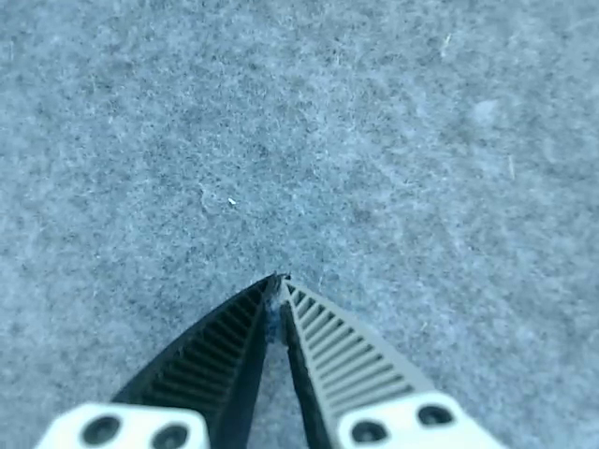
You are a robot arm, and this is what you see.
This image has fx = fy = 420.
Q1. If you measured straight from point (53, 335) to point (396, 63) with a ruler, what would you get?
A1. 5.6 inches

Q2. Give the range difference of point (168, 262) relative to point (394, 358).
A2. 1.9 inches

Q3. Give me the range from the camera to point (274, 210).
A3. 5.2 inches

Q4. depth of point (396, 63)
A4. 5.1 inches

Q5. Say which is more distant from the camera: point (53, 335) or point (554, 251).
A5. point (53, 335)

Q6. Give me the direct distance from point (554, 251) to point (394, 358).
A6. 2.6 inches

Q7. Measure the straight-line distance from point (168, 262) to point (461, 412).
A7. 3.9 inches

Q8. I want to know how far point (461, 412) is from the camera.
A8. 2.9 inches

